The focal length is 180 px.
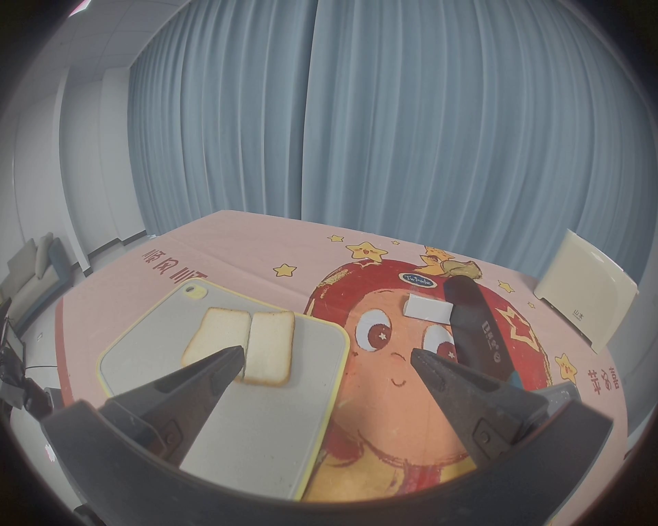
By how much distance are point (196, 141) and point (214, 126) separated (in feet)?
0.804

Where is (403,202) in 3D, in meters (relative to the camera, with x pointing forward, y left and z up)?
(0.789, -0.357, 0.292)

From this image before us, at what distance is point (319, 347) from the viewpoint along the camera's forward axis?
0.165 meters

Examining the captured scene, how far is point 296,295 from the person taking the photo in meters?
0.232

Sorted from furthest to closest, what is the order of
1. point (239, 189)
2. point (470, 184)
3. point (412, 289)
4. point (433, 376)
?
point (239, 189)
point (470, 184)
point (412, 289)
point (433, 376)

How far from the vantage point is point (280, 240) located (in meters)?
0.369

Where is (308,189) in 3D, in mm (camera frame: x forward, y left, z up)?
(894, 110, 392)

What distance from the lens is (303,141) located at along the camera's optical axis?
80.1 centimetres

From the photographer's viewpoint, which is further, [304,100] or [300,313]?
[304,100]

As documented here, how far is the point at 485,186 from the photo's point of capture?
60.5 cm

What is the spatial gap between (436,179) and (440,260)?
0.560 m

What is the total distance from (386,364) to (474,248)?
0.921 metres

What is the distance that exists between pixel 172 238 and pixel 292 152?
0.722 meters

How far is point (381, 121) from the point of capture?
64.6 centimetres

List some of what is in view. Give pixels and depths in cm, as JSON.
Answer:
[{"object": "knife", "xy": [476, 328], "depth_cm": 13.6}]

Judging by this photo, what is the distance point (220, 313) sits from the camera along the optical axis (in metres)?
0.175

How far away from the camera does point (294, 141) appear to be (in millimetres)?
799

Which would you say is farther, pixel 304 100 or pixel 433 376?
pixel 304 100
